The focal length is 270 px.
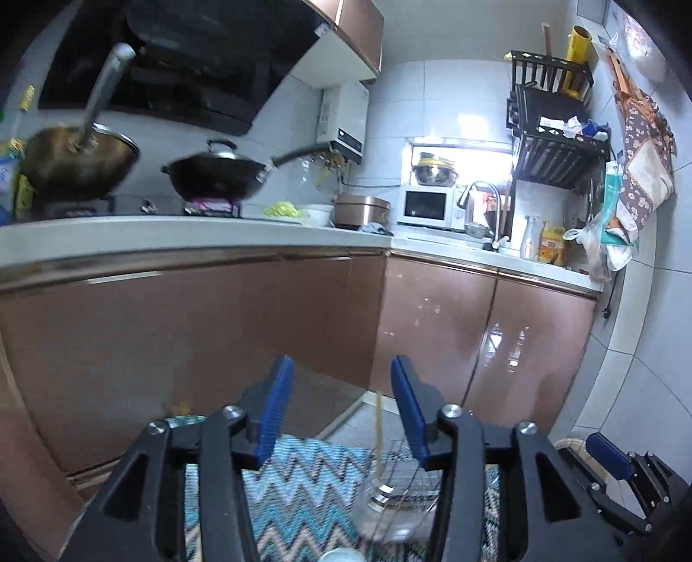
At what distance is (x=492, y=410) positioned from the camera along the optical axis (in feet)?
2.971

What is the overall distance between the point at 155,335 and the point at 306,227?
0.393 metres

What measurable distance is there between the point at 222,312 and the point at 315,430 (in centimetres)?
62.9

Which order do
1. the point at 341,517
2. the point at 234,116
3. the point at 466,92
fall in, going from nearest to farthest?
the point at 341,517 → the point at 234,116 → the point at 466,92

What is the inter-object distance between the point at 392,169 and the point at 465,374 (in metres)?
1.273

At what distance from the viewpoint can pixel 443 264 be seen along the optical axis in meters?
0.955

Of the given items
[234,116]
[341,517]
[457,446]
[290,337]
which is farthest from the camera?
[234,116]

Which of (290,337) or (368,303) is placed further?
(368,303)

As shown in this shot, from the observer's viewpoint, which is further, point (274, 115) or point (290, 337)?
point (274, 115)

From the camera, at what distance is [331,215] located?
1452mm

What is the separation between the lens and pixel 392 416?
113.2 centimetres

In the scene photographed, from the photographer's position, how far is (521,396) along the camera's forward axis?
2.740ft

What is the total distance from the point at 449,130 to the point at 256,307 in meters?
1.560

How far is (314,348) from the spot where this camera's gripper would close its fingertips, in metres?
0.626

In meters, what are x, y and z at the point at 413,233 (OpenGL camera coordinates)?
(0.426, 0.346, -1.543)

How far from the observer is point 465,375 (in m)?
0.959

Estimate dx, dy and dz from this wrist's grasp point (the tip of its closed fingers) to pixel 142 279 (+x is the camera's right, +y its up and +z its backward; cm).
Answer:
(-28.4, 5.1, -16.7)

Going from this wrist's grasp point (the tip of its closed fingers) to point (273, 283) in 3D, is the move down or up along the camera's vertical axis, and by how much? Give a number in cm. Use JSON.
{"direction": "up", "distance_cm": 4.9}

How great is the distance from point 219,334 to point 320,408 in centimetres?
53.7

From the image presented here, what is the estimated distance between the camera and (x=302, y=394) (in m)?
0.733

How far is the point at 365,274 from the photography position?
0.927 metres

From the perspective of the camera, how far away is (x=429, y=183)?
4.683 feet

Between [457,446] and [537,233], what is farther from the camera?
[537,233]

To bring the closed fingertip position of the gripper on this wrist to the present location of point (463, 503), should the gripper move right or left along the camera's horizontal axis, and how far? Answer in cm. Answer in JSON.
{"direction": "right", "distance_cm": 3.0}

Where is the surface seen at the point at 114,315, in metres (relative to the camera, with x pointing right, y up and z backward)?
(-0.315, -0.034, -0.265)

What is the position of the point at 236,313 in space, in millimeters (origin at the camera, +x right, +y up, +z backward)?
(-200, -42, -474)

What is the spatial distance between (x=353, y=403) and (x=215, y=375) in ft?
2.567
